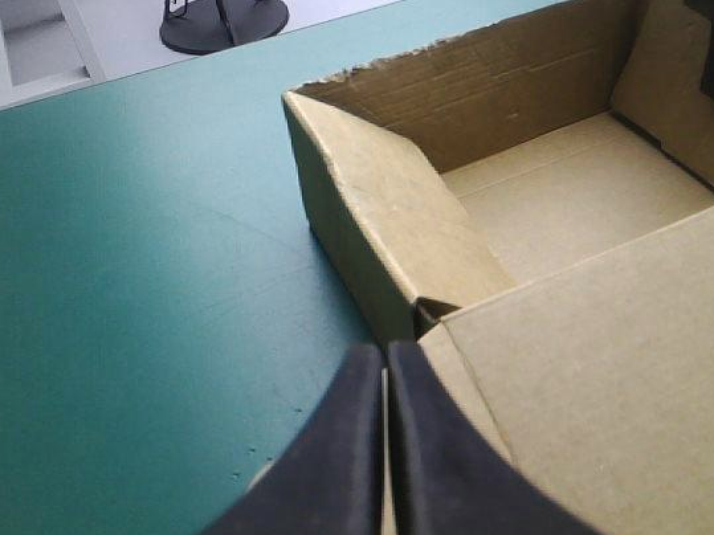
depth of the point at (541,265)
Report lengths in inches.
15.7
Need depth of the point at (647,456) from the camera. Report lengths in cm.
18.3
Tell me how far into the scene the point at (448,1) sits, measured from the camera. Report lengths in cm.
66.5
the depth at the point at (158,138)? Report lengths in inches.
21.3
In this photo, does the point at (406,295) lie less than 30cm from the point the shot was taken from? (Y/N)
Y.
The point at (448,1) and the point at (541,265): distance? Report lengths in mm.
384
